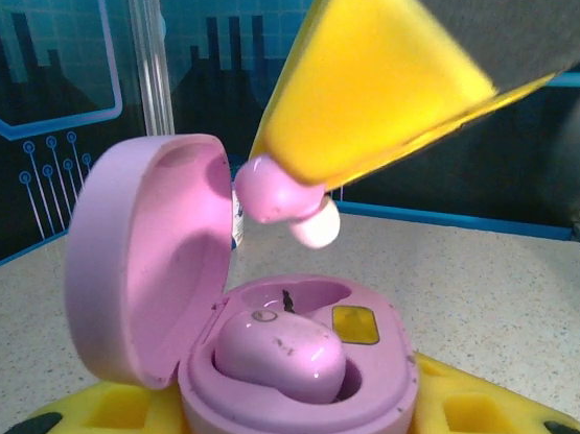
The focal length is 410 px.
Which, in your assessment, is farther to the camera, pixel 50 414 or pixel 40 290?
pixel 40 290

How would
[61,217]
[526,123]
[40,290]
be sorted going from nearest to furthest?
[40,290]
[526,123]
[61,217]

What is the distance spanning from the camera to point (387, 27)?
0.066 meters

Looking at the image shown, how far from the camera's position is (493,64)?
6.8cm

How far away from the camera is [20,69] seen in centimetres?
54.9

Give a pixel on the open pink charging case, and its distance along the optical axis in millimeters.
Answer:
(305,420), 51 millimeters

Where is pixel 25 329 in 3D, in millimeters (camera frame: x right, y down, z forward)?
(-258, 110, 393)

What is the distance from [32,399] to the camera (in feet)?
1.023

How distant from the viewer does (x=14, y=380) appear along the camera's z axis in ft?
1.086

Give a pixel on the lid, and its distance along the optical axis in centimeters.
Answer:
(138,264), 6.7 centimeters

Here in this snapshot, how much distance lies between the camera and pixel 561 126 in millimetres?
574

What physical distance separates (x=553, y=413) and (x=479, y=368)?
0.312 metres

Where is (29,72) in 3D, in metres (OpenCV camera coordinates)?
(-0.356, -0.198, 0.560)

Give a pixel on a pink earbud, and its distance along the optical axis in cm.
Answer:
(279,194), 8.0 cm

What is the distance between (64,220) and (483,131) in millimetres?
662

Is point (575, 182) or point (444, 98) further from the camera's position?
point (575, 182)

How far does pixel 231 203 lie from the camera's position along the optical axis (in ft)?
0.330

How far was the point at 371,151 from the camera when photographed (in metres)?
0.075

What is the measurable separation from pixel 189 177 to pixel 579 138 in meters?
0.660

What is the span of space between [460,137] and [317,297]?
610 millimetres
